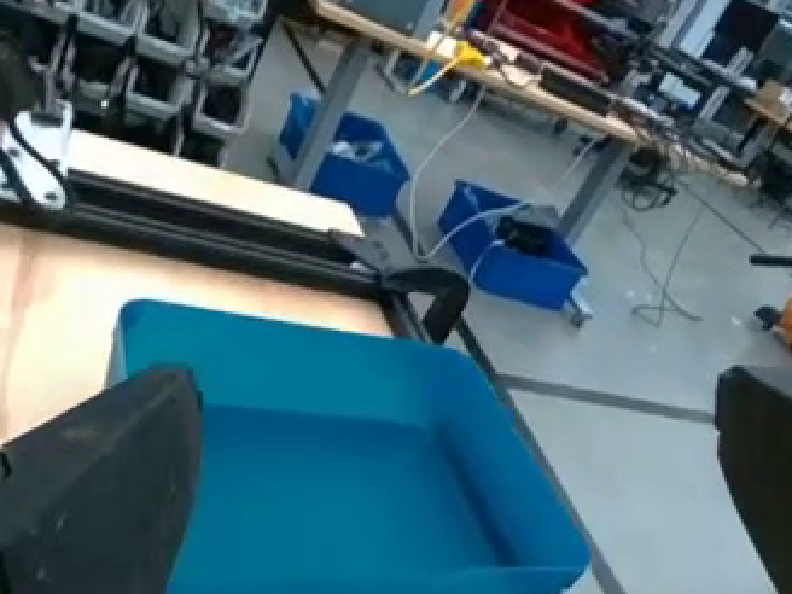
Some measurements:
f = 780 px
The distance from the fingertips to the blue bin seen at (x=382, y=530) is 38.0 centimeters.
